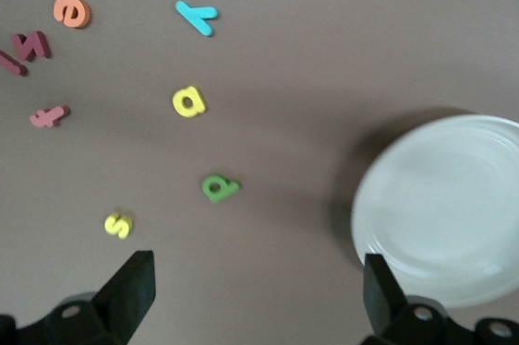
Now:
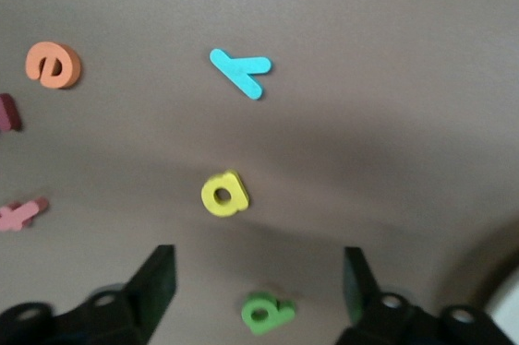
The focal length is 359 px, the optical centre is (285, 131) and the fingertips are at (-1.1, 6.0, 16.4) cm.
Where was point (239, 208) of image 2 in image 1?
[199, 111]
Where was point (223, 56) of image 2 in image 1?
[184, 6]
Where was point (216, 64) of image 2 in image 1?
[180, 11]
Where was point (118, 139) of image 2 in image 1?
[116, 64]
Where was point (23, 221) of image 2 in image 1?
[53, 120]
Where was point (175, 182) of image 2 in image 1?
[155, 93]
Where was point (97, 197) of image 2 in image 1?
[102, 105]
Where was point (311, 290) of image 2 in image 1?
[250, 171]
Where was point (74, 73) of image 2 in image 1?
[86, 17]
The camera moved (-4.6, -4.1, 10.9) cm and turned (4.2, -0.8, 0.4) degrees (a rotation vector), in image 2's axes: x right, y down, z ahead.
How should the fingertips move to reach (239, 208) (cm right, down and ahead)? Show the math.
Same point in image 1: (199, 111)
Lens distortion: small
Without the rotation = (199, 111) rotated by (-4.2, 0.8, -0.4) degrees = (204, 138)
Shift in y = 138 - 208 = -70 px
Pixels from centre = 138 - 131 = 7 px
Depth = (focal length * move down - pixels from centre * move ahead) / shift = (359 * (-4.1) - 7 * 10.9) / (-70) = (-1471.9 - 76.3) / (-70) = -1548.2 / (-70) = 22.1 cm
Right of the camera = (x - centre x) * depth / focal length = (239 - 285) * 22.1 / 359 = -2.8 cm
Down from the camera = (y - centre y) * depth / focal length = (208 - 131) * 22.1 / 359 = 4.7 cm
Offset = (right, down, depth) - fingertips = (-2.8, 4.7, 22.1) - (-1.1, 6.0, 16.4) = (-1.7, -1.3, 5.7) cm
Is that point where the fingertips would close? no
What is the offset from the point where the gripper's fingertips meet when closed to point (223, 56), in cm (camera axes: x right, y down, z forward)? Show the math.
Same point in image 1: (184, 6)
Lens distortion: small
Without the rotation = (184, 6) rotated by (-4.2, 0.8, -0.4) degrees = (191, 36)
Shift in x = 191 - 223 = -32 px
Pixels from centre = 191 - 285 = -94 px
Depth = (focal length * move right - pixels from centre * move ahead) / shift = (359 * (-4.6) - (-94) * 10.9) / (-32) = (-1651.4 - (-1024.6)) / (-32) = -626.8 / (-32) = 19.6 cm
Right of the camera = (x - centre x) * depth / focal length = (223 - 285) * 19.6 / 359 = -3.4 cm
Down from the camera = (y - centre y) * depth / focal length = (56 - 131) * 19.6 / 359 = -4.1 cm
Offset = (right, down, depth) - fingertips = (-3.4, -4.1, 19.6) - (-1.1, 6.0, 16.4) = (-2.3, -10.1, 3.2) cm
Is that point where the fingertips would close? no
